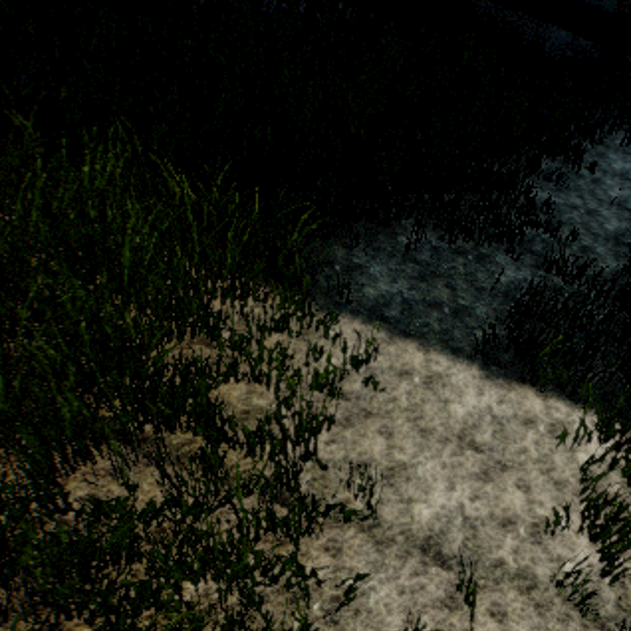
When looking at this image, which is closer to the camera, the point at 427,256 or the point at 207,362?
the point at 207,362

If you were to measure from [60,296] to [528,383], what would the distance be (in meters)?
3.31

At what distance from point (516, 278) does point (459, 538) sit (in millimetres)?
3178

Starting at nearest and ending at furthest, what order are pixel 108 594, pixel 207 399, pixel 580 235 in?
pixel 108 594
pixel 207 399
pixel 580 235

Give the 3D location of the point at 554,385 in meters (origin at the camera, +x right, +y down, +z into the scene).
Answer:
(1.92, 0.55, 4.86)

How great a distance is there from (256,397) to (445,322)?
1851mm

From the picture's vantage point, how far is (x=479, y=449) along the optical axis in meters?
4.19

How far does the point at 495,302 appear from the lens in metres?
5.66

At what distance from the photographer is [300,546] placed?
342 cm

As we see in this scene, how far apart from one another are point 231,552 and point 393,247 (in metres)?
3.64

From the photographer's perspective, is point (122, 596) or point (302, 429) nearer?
point (122, 596)

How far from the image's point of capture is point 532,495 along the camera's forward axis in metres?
3.93

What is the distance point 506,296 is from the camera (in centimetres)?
577

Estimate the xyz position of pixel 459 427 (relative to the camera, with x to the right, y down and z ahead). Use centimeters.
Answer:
(102, 79, 433)

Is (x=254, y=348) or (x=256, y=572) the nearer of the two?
(x=256, y=572)

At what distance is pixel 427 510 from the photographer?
372cm

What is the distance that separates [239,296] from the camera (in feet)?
16.5

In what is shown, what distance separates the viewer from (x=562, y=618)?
10.6 ft

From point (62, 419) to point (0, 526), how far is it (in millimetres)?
737

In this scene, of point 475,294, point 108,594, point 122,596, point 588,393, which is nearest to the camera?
point 108,594

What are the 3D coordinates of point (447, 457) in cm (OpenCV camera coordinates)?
(89, 95, 409)

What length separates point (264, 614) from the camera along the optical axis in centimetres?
295

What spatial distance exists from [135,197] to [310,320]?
1.74 meters
